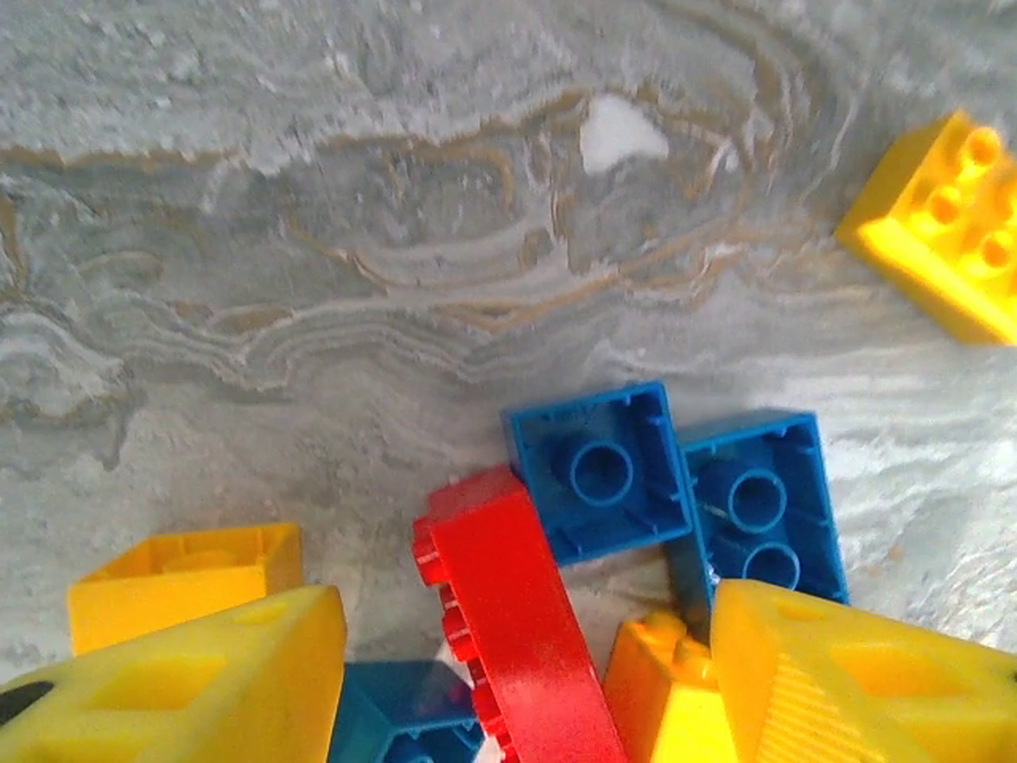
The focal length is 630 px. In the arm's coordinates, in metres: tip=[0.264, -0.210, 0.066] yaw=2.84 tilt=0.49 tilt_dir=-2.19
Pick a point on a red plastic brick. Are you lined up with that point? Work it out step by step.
Red plastic brick: pixel (515, 620)
Spot straight below the gripper: (507, 580)
Gap right in the picture ≈ 0.001 m
Gap up in the picture ≈ -0.008 m
Picture right, in the arm's axes = (cos(yaw), sin(yaw)) = (cos(2.84), sin(2.84)) = (-0.955, 0.297)
Picture up, in the arm's axes = (-sin(yaw), cos(yaw)) = (-0.297, -0.955)
Move = gap right · picture right + gap up · picture up = 0.001 · (-0.955, 0.297) + (-0.008) · (-0.297, -0.955) = (0.001, 0.008) m
New position = tip + move = (0.264, -0.210) + (0.001, 0.008) = (0.265, -0.202) m
Distance to move = √(0.001² + 0.008²) = 0.008 m
Lined up (within 0.02 m)? 0.008 < 0.02, so yes
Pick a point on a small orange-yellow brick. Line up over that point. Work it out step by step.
Small orange-yellow brick: pixel (657, 684)
Spot straight below the gripper: (507, 580)
Gap right in the picture ≈ 0.032 m
Gap up in the picture ≈ -0.027 m
Picture right, in the arm's axes = (cos(yaw), sin(yaw)) = (cos(2.84), sin(2.84)) = (-0.955, 0.297)
Picture up, in the arm's axes = (-sin(yaw), cos(yaw)) = (-0.297, -0.955)
Move = gap right · picture right + gap up · picture up = 0.032 · (-0.955, 0.297) + (-0.027) · (-0.297, -0.955) = (-0.023, 0.035) m
New position = tip + move = (0.264, -0.210) + (-0.023, 0.035) = (0.241, -0.175) m
Distance to move = √((-0.023)² + 0.035²) = 0.042 m
Already lined up (within 0.02 m)? 0.042 ≥ 0.02, so no
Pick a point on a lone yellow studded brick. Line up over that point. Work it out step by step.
Lone yellow studded brick: pixel (944, 221)
Spot straight below the gripper: (507, 580)
Gap right in the picture ≈ 0.099 m
Gap up in the picture ≈ 0.071 m
Picture right, in the arm's axes = (cos(yaw), sin(yaw)) = (cos(2.84), sin(2.84)) = (-0.955, 0.297)
Picture up, in the arm's axes = (-sin(yaw), cos(yaw)) = (-0.297, -0.955)
Move = gap right · picture right + gap up · picture up = 0.099 · (-0.955, 0.297) + 0.071 · (-0.297, -0.955) = (-0.116, -0.038) m
New position = tip + move = (0.264, -0.210) + (-0.116, -0.038) = (0.148, -0.248) m
Distance to move = √((-0.116)² + (-0.038)²) = 0.122 m
Already lined up (within 0.02 m)? 0.122 ≥ 0.02, so no
